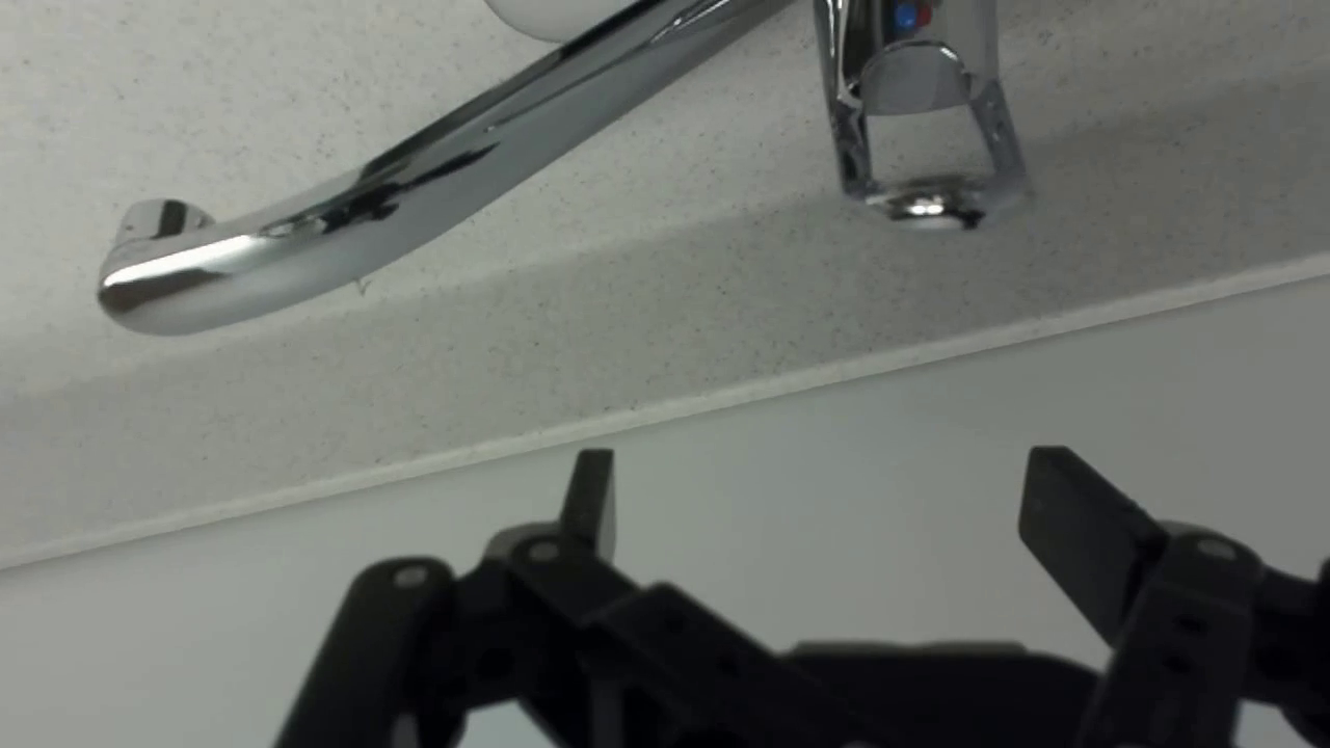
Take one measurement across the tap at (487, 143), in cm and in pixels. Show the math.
Physical size ≈ 16.7 cm
Endpoints: (98, 301), (715, 52)
Apparent size = √((715 - 98)² + (301 - 52)²) = 665 px
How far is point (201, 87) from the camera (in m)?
0.29
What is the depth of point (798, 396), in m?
0.32
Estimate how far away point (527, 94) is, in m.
0.19
